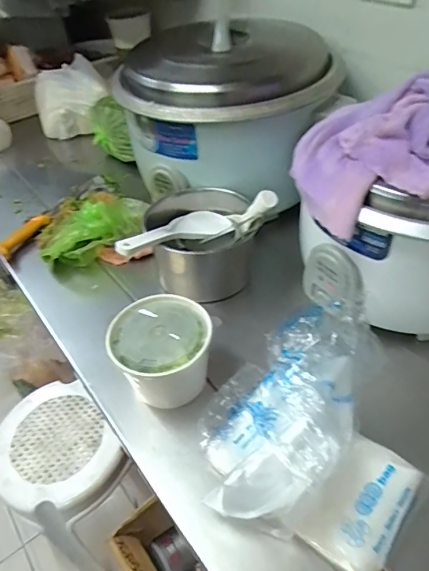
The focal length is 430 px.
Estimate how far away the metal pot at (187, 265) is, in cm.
77.8
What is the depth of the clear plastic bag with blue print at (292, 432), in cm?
54.9
